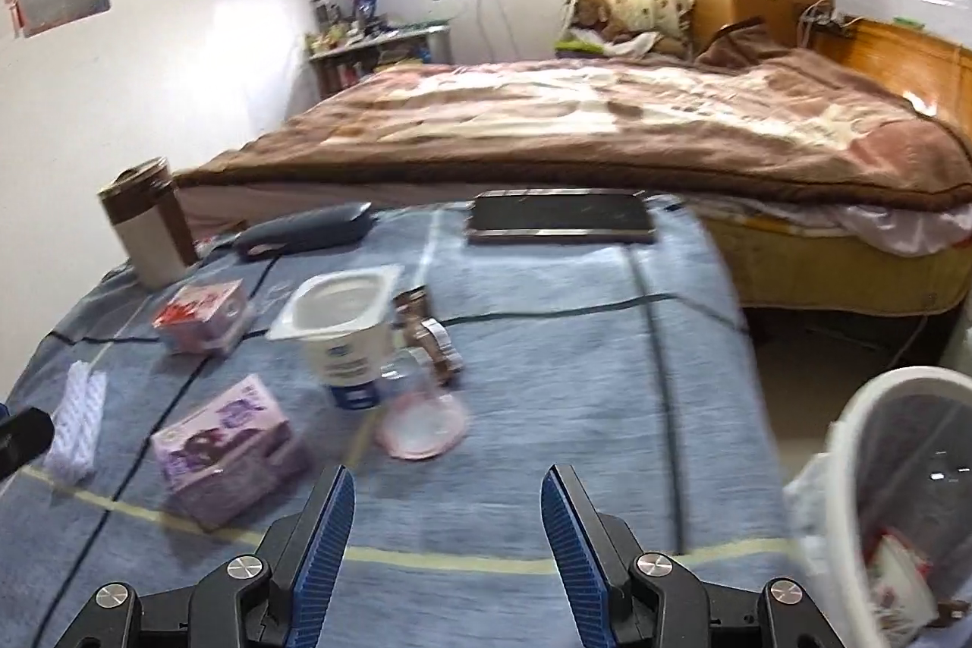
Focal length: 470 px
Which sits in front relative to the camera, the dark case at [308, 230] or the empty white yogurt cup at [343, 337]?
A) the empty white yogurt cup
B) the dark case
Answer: A
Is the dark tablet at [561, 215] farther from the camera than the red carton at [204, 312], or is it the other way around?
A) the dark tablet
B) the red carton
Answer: A
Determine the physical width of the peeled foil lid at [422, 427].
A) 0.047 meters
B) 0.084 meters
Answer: A
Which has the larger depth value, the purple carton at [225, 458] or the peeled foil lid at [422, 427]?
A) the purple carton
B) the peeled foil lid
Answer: B
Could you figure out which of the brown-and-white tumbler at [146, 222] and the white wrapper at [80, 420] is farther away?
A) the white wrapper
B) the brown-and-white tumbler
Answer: B
